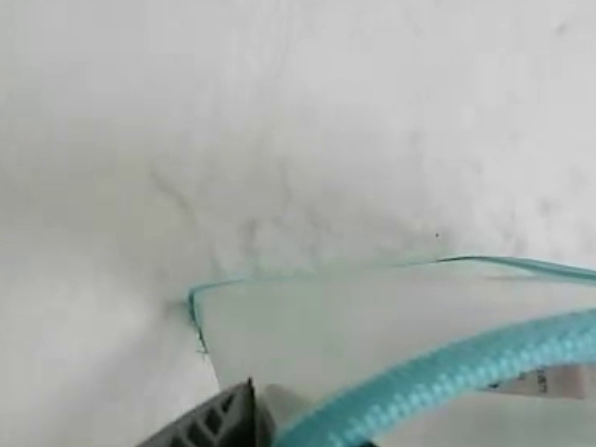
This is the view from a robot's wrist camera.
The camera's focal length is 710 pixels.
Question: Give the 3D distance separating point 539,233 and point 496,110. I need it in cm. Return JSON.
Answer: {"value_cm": 5.8}

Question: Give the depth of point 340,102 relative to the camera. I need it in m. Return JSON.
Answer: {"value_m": 0.321}

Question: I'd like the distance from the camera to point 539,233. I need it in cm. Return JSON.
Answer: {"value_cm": 31.0}

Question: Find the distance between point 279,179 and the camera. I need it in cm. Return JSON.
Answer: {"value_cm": 31.1}

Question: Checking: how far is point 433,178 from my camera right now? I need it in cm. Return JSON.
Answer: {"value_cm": 31.4}

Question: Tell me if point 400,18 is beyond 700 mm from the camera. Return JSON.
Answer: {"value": false}

